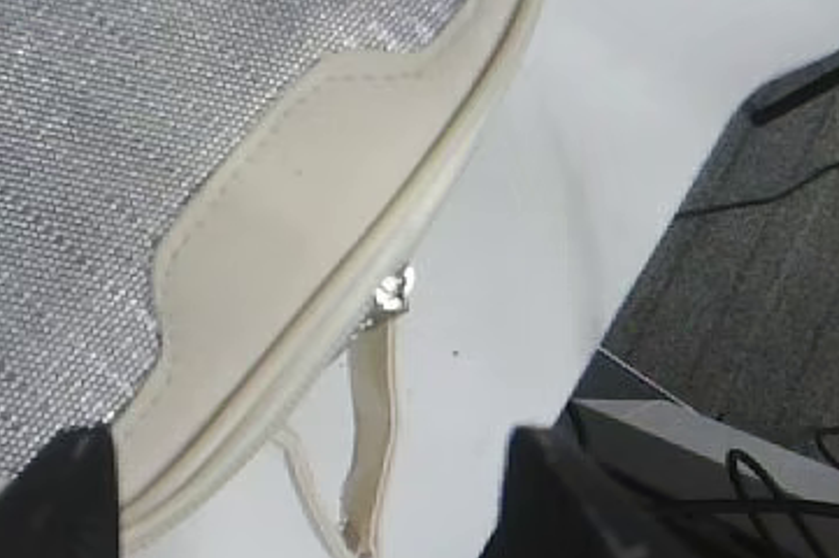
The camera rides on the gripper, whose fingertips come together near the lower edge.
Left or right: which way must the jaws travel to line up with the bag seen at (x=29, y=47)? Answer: Left, no doubt.
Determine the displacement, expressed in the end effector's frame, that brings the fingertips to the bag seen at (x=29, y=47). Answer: It's 0.045 metres left, 0.032 metres up and 0.083 metres forward.
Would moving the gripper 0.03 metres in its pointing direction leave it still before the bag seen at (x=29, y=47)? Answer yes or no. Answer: yes
